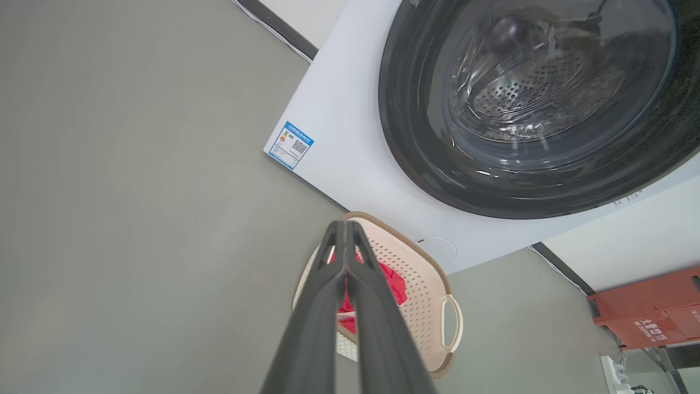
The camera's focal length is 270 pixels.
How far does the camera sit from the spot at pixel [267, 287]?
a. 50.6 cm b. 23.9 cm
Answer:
a. 50.6 cm
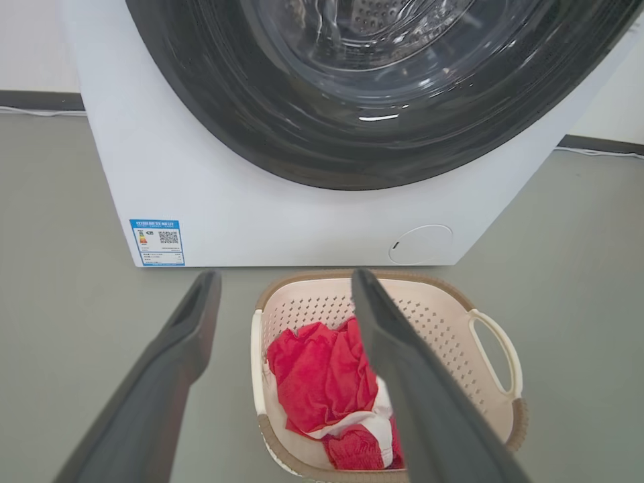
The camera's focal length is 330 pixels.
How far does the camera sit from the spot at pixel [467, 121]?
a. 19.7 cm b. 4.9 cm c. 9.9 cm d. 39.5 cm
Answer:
d. 39.5 cm
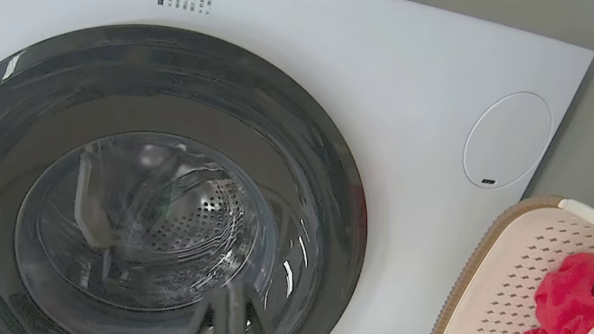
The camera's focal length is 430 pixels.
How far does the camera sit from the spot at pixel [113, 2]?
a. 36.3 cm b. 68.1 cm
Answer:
a. 36.3 cm
